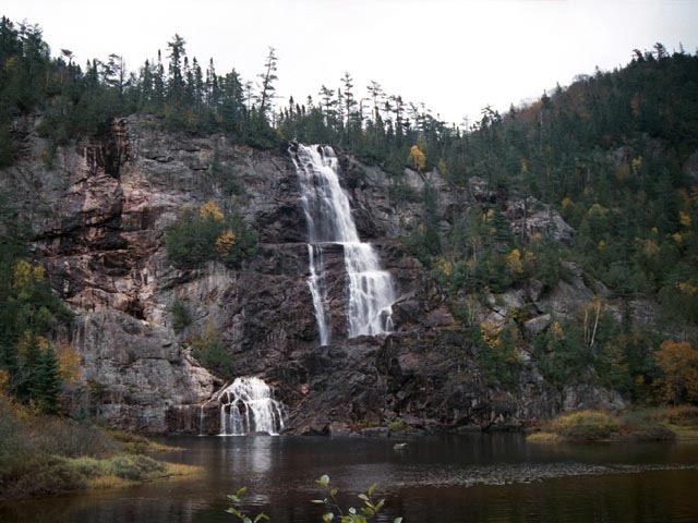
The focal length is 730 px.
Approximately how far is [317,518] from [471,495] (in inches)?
357

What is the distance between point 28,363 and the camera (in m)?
64.1

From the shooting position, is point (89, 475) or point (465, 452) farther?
point (465, 452)

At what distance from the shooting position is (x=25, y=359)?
6712 centimetres

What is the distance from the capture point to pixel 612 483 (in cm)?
3938

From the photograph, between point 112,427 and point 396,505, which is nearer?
point 396,505

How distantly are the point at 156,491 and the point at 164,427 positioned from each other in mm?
42263

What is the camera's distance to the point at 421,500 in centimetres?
3466

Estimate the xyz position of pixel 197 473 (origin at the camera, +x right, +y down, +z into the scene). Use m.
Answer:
(-9.43, 13.24, 45.44)

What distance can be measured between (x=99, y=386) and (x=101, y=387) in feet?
0.84

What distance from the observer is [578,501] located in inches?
1319

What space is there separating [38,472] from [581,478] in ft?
96.2

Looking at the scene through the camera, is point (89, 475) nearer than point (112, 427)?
Yes

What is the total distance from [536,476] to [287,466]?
16.5 m

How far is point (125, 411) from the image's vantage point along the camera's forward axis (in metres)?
78.1

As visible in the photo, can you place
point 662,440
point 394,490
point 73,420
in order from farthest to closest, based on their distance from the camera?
point 662,440
point 73,420
point 394,490

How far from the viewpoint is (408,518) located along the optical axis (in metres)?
30.1

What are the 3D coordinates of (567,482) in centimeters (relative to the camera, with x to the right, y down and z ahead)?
(1211, 1223, 4031)

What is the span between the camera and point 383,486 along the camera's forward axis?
3947 centimetres

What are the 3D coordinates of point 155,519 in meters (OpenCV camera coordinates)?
(-8.02, 10.68, 30.16)

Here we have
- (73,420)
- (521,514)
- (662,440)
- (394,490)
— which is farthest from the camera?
(662,440)

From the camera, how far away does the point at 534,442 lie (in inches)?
2734

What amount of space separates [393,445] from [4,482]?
127ft
